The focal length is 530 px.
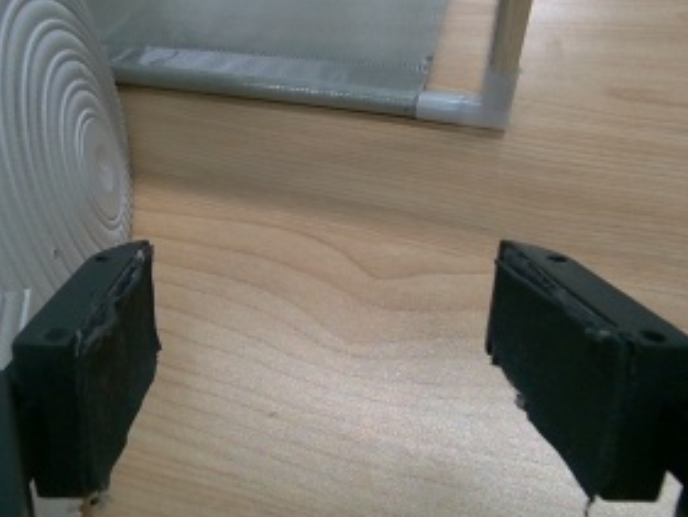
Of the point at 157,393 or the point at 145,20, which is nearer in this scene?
the point at 157,393

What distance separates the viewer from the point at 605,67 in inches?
9.44

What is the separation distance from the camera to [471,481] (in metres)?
0.15

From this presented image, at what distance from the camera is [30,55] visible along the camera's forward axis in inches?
5.31

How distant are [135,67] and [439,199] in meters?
0.16

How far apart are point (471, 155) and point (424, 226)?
4.0cm

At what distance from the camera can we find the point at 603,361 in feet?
0.24

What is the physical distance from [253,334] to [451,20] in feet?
0.60

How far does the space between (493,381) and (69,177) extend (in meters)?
0.14

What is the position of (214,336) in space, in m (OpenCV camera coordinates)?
(-0.044, 0.026, 0.175)

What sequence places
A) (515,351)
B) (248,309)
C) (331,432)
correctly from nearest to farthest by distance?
1. (515,351)
2. (331,432)
3. (248,309)

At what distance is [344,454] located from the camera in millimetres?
155

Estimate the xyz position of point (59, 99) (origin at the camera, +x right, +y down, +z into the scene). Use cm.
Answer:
(-8.5, -4.8, 14.9)

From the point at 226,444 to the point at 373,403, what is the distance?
0.05 m

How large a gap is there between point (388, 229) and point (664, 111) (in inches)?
4.81

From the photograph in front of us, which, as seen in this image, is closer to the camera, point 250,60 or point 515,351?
point 515,351

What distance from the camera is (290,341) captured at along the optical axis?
17.4cm

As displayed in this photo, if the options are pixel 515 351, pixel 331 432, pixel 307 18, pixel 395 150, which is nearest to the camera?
pixel 515 351

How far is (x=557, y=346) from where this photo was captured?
0.08m

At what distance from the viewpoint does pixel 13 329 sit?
0.369ft

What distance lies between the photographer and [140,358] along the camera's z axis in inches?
3.37

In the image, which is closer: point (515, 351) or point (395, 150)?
point (515, 351)

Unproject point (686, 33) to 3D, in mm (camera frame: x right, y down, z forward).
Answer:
(148, -99, 250)
